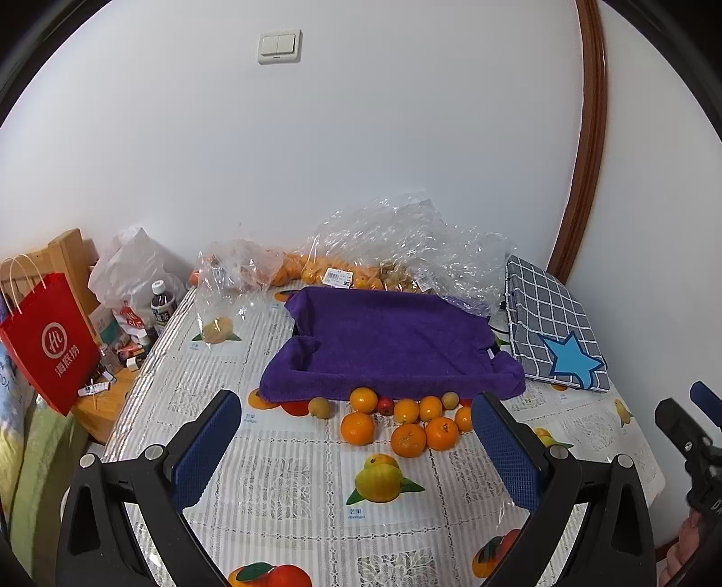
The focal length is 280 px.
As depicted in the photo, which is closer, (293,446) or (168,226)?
(293,446)

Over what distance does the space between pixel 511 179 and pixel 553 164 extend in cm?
15.5

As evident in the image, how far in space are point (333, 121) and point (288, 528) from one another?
669mm

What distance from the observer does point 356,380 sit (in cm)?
34.1

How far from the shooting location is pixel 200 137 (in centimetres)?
45.5

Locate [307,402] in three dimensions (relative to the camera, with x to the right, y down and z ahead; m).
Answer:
(-0.064, 0.117, 0.346)

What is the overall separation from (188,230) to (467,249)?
638 millimetres

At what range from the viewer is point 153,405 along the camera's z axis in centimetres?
29.2

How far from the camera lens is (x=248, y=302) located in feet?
1.560

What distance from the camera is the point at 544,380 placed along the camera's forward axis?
1.260 ft

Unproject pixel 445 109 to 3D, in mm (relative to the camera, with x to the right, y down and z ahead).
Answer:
(193, -445, 463)

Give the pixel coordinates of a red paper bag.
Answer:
(48, 342)

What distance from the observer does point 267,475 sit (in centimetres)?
25.4

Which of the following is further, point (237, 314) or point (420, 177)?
point (420, 177)

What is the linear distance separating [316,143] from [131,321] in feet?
1.966

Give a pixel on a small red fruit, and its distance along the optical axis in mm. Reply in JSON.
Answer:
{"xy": [384, 406], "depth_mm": 332}

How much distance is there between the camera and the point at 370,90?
0.438 metres

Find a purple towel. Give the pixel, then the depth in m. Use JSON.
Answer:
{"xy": [392, 347], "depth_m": 0.440}

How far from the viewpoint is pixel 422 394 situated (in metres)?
0.355

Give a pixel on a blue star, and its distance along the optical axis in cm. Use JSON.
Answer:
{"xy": [575, 361], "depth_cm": 40.9}

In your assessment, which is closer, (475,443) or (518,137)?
(475,443)
